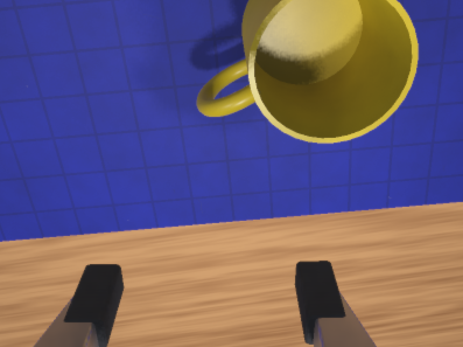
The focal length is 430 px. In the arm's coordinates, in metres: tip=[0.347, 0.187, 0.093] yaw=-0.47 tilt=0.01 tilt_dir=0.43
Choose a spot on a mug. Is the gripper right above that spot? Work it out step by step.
Mug: pixel (320, 55)
Where the gripper would land: (217, 108)
Gap right in the picture ≈ 0.070 m
Gap up in the picture ≈ 0.008 m
Picture right, in the arm's axes = (cos(yaw), sin(yaw)) = (cos(-0.47), sin(-0.47)) = (0.892, -0.453)
Picture up, in the arm's axes = (-sin(yaw), cos(yaw)) = (0.453, 0.892)
Move = gap right × picture right + gap up × picture up = 0.070 × (0.892, -0.453) + 0.008 × (0.453, 0.892) = (0.066, -0.025) m
Target = tip + move = (0.347, 0.187) + (0.066, -0.025) = (0.413, 0.162) m
Length of the move = √(0.066² + (-0.025)²) = 0.071 m
Lined up (within 0.02 m)? 0.071 ≥ 0.02, so no
